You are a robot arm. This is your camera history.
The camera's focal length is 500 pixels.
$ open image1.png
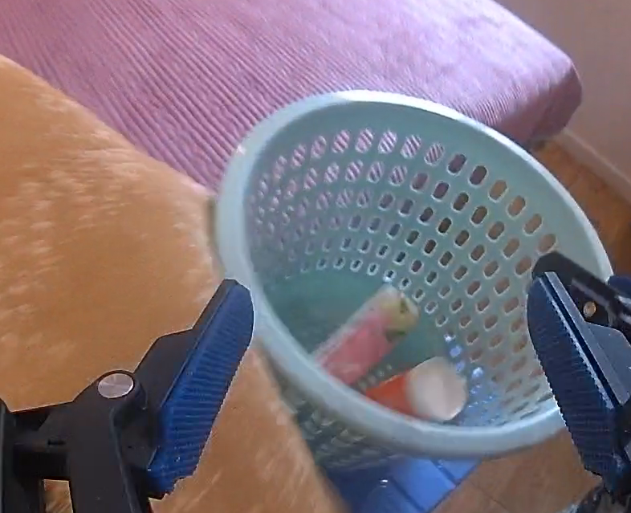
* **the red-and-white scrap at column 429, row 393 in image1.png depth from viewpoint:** 37.2 centimeters
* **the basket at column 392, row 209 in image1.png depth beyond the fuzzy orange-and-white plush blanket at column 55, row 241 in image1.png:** 24.1 centimeters
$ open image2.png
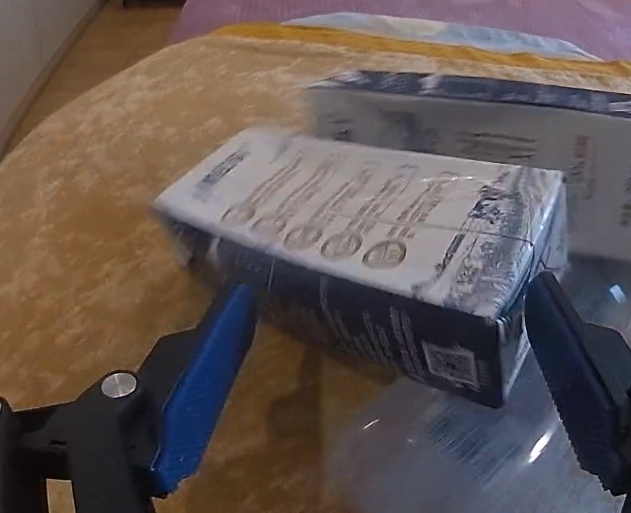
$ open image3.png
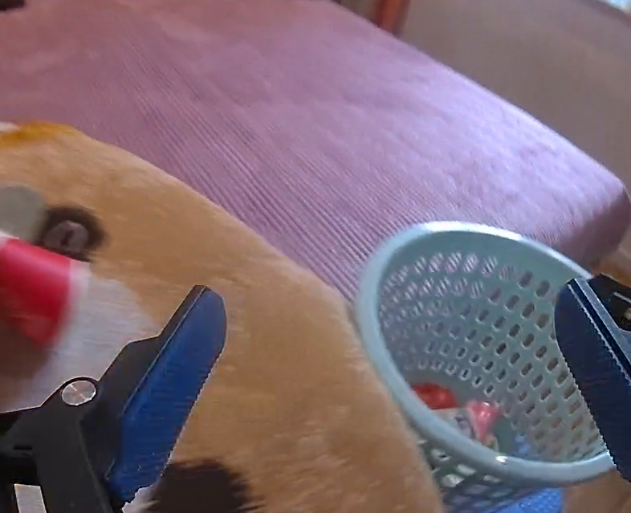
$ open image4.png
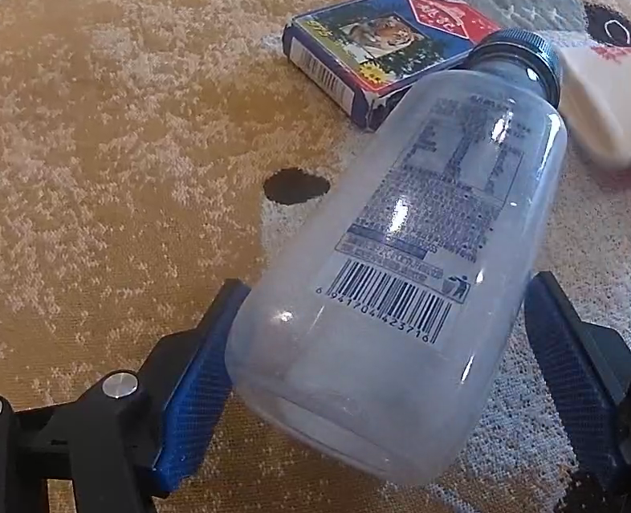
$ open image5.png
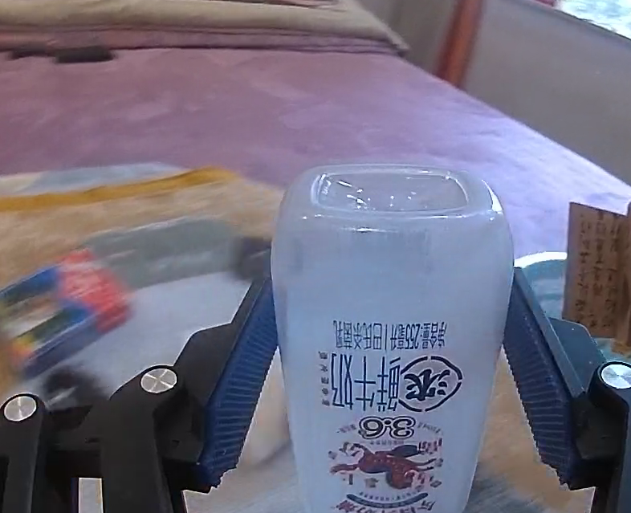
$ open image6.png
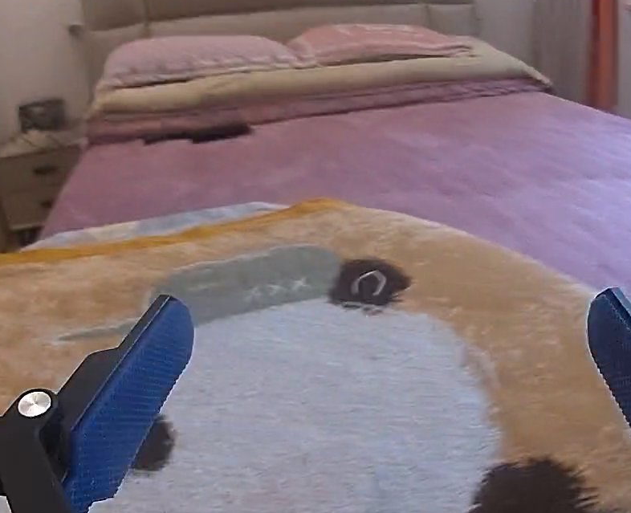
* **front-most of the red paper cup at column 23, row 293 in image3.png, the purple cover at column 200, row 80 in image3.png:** The red paper cup
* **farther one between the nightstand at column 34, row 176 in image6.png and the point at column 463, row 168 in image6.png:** The nightstand at column 34, row 176 in image6.png
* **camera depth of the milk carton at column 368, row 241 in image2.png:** 12.5 centimeters
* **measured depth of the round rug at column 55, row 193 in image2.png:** 20.7 centimeters
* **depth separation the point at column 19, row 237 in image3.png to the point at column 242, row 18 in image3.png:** 106.1 centimeters
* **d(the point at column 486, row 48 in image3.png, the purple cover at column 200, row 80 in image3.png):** 152.2 centimeters
